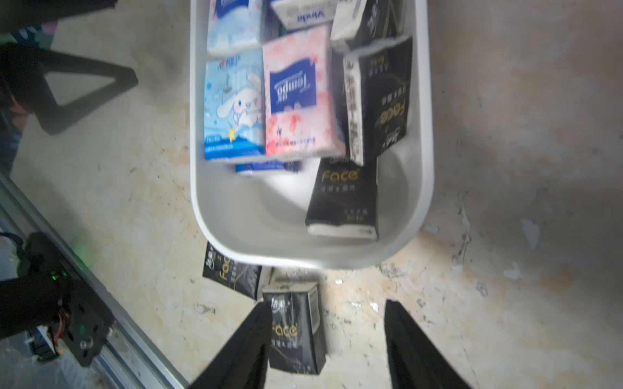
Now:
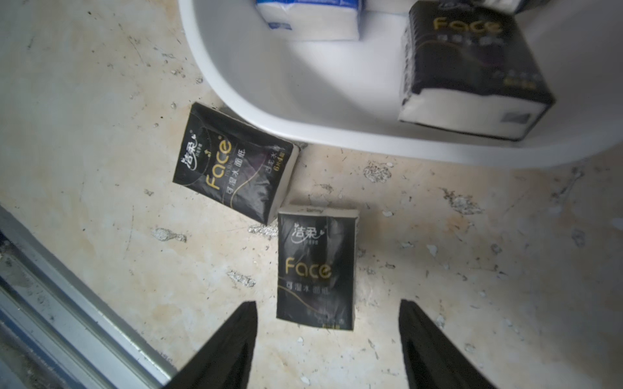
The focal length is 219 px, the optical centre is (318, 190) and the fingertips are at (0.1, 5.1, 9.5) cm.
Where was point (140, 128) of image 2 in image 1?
[185, 239]
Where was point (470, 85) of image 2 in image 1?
[332, 220]
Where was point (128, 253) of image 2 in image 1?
[182, 323]
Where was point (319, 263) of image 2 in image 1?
[289, 325]
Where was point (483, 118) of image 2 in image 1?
[350, 232]
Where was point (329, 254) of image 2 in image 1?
[294, 318]
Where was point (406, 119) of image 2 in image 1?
[312, 234]
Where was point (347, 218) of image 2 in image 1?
[302, 292]
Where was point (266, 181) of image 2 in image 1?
[252, 272]
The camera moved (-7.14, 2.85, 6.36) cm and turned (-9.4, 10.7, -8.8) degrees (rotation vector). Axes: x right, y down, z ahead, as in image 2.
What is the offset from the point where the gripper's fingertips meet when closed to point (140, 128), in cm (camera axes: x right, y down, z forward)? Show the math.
Match in image 1: (185, 239)
Lens distortion: small, but non-square pixels can throw off triangulation
Depth ≈ 15.4 cm
Right of the camera ≈ -12.6 cm
Down from the camera ≈ -4.1 cm
Offset = (right, down, depth) - fingertips = (-12.6, -4.1, 15.4) - (0.1, 5.1, 9.5) = (-12.7, -9.2, 5.9) cm
Is that point where the fingertips would close? no
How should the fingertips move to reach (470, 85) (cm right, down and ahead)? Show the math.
Match in image 1: (332, 220)
Lens distortion: small
Corrected for the turn = (332, 220) rotated by (9.4, -10.7, 8.8) degrees = (289, 183)
Shift in x = 289 - 470 = -181 px
Pixels from centre = 289 - 318 = -29 px
Depth = (focal length * move right - pixels from centre * move ahead) / shift = (219 * (-7.14) - (-29) * 6.36) / (-181) = (-1563.66 - (-184.44)) / (-181) = -1379.22 / (-181) = 7.6 cm
Right of the camera ≈ 5.3 cm
Down from the camera ≈ -3.4 cm
Offset = (right, down, depth) - fingertips = (5.3, -3.4, 7.6) - (0.1, 5.1, 9.5) = (5.2, -8.5, -1.9) cm
Is that point where the fingertips would close? no
